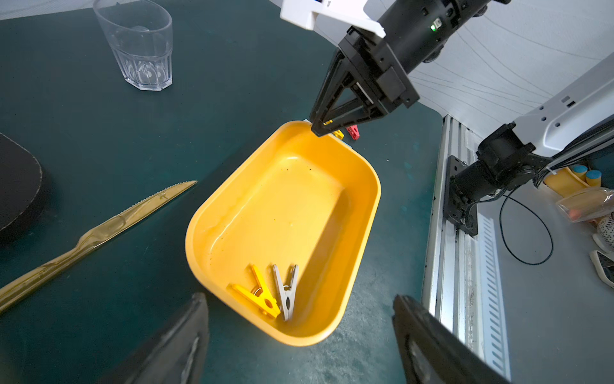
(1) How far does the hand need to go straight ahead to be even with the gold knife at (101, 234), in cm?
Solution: 11.0 centimetres
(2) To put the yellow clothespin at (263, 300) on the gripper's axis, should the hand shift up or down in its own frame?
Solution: down
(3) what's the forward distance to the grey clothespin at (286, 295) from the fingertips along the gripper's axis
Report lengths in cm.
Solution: 10.0 centimetres
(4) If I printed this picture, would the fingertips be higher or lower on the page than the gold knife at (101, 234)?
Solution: lower
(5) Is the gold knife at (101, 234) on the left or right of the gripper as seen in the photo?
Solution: left
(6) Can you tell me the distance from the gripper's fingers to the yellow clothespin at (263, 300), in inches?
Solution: 6.0 inches
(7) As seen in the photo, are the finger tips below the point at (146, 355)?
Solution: no
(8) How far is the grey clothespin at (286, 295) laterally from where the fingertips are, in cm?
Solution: left by 2.0 centimetres
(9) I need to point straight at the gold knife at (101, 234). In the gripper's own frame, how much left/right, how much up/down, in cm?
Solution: left by 20.4 centimetres; down by 4.9 centimetres
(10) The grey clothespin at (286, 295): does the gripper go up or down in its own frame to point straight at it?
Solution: down
